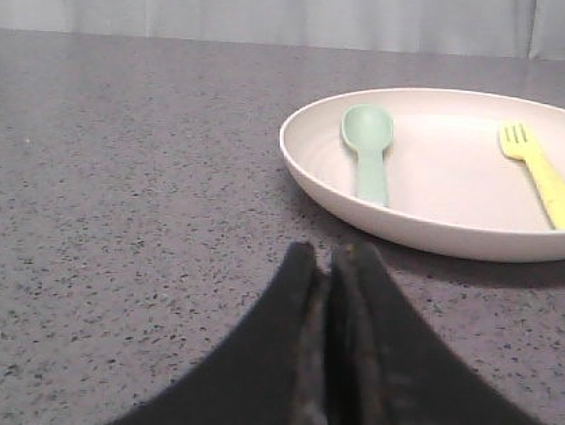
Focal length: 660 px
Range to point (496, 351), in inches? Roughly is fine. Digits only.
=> 10
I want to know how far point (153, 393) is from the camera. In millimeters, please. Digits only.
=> 244
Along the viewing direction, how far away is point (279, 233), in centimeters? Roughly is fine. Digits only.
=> 35
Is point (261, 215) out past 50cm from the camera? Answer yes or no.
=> No.
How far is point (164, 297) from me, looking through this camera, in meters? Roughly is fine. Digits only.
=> 0.30
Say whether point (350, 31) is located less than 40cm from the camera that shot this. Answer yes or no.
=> No.
